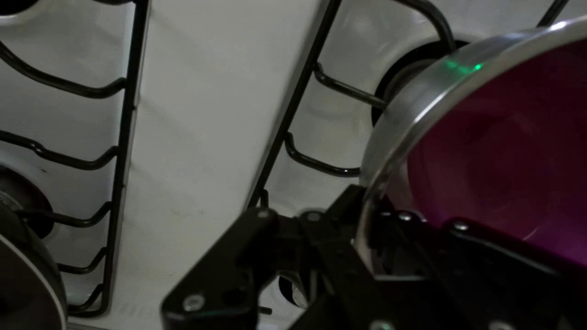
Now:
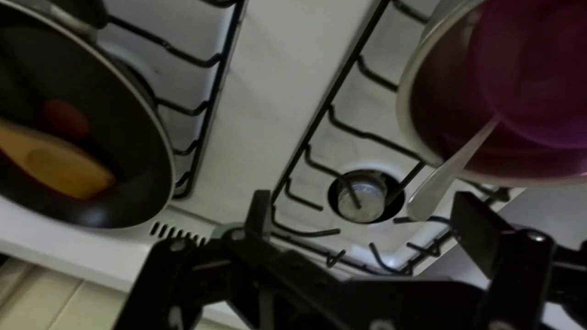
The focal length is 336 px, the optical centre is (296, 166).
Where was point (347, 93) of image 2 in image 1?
[282, 175]
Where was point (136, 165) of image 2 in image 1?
[23, 292]
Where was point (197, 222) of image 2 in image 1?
out of view
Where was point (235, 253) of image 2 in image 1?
on the gripper
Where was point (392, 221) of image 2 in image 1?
hidden
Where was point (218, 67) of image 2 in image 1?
[117, 161]
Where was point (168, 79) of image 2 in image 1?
[58, 179]
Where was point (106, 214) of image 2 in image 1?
out of view
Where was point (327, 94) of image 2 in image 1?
[258, 179]
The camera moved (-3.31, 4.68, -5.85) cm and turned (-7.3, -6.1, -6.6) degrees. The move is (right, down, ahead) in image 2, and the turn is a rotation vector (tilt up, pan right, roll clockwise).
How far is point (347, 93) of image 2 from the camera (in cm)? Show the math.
In image 1: (282, 175)
Lens distortion: small
Corrected for the turn = (282, 175) rotated by (7.3, 6.1, 6.6) degrees = (319, 133)
Shift in y = 133 - 93 = 40 px
Pixels from centre = 133 - 166 = -33 px
Depth = (focal length * move down - pixels from centre * move ahead) / shift = (336 * 4.68 - (-33) * (-5.85)) / 40 = (1572.48 - 193.05) / 40 = 1379.43 / 40 = 34.5 cm
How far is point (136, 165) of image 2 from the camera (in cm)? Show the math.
In image 1: (23, 292)
Lens distortion: small
Corrected for the turn = (23, 292) rotated by (7.3, 6.1, 6.6) degrees = (76, 211)
Shift in x = 76 - 136 = -60 px
Pixels from centre = 76 - 296 = -220 px
Depth = (focal length * move right - pixels from centre * move ahead) / shift = (336 * (-3.31) - (-220) * (-5.85)) / (-60) = (-1112.16 - 1287) / (-60) = -2399.16 / (-60) = 40.0 cm
